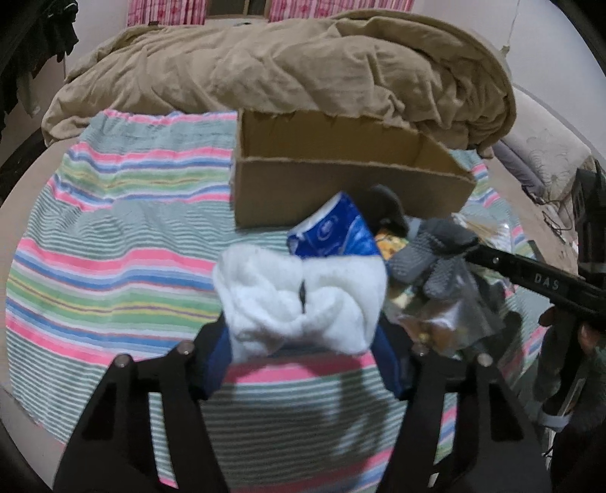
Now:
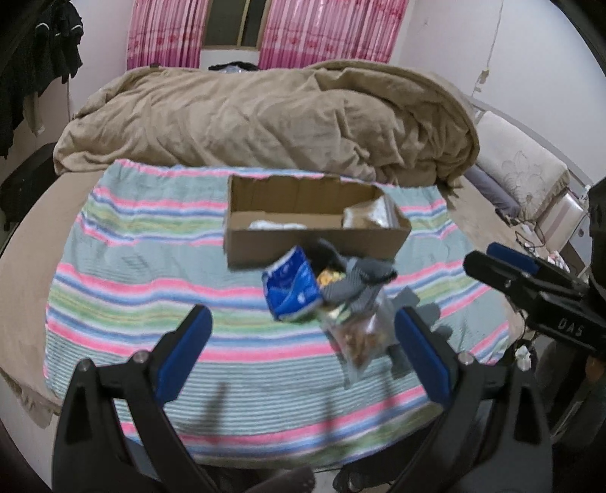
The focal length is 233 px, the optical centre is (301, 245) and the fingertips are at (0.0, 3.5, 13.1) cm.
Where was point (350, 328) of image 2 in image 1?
[423, 323]
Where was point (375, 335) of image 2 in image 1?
[458, 331]
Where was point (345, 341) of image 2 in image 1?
[421, 342]
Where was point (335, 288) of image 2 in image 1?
[403, 258]
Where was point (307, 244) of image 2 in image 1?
[356, 191]
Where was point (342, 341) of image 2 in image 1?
[418, 341]
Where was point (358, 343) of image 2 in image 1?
[439, 345]
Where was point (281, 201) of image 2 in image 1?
[309, 145]
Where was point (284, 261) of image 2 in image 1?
[323, 217]
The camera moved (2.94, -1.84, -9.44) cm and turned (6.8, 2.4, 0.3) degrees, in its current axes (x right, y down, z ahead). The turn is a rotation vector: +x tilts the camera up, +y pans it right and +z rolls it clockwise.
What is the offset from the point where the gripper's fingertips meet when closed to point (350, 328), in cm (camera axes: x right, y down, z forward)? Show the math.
In image 1: (423, 323)
Lens distortion: too large to triangulate
Depth ≈ 22.7 cm
Right of the camera ≈ 5.1 cm
Down from the camera ≈ 8.7 cm
From the fingertips = (right, down, depth) − fingertips = (5.1, 8.7, 22.7) − (0.0, 3.5, 13.1) = (5.1, 5.2, 9.6) cm
Between the fingers? no
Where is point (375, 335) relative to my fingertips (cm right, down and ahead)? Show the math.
In image 1: (458, 331)
Lens distortion: too large to triangulate
Depth ≈ 22.2 cm
Right of the camera ≈ 7.8 cm
Down from the camera ≈ 9.4 cm
From the fingertips = (right, down, depth) − fingertips = (7.8, 9.4, 22.2) − (0.0, 3.5, 13.1) = (7.8, 5.9, 9.1) cm
Between the fingers? no
